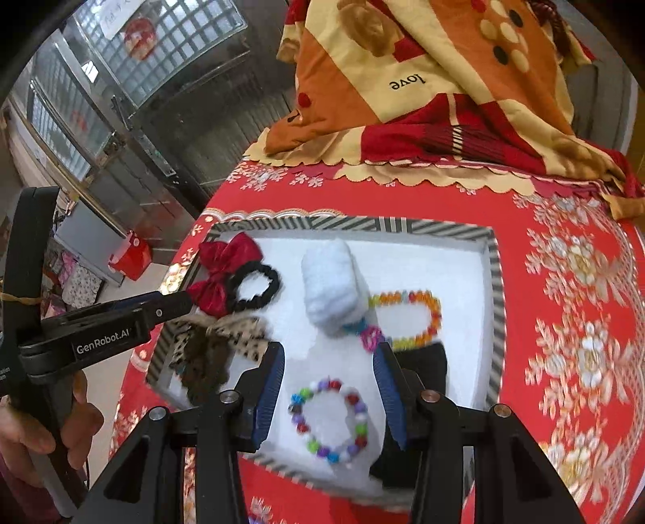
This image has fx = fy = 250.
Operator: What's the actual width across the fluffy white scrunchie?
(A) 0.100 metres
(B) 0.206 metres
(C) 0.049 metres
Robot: (C)
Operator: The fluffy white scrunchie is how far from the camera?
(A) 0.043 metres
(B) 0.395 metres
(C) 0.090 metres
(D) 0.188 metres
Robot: (D)
